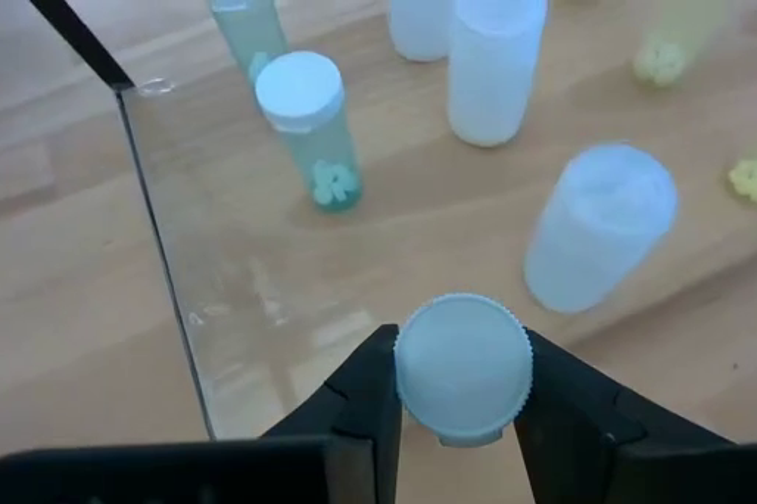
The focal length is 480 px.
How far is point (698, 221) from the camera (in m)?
0.192
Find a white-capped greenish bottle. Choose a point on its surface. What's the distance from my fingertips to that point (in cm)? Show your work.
Where the fingertips would meet: at (458, 352), depth ≈ 11.0 cm
White-capped greenish bottle: at (463, 367), depth ≈ 8.8 cm
Forward = object depth - fingertip depth = 8.8 - 11.0 = -2.2 cm
Right of the fingertips ≈ -0.1 cm
Down from the fingertips ≈ -0.1 cm
Distance = sqrt(forward^2 + right^2 + down^2) = sqrt((-2.2)^2 + (-0.1)^2 + (-0.1)^2) = 2.2 cm
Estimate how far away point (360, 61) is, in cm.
23.0
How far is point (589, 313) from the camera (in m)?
0.180
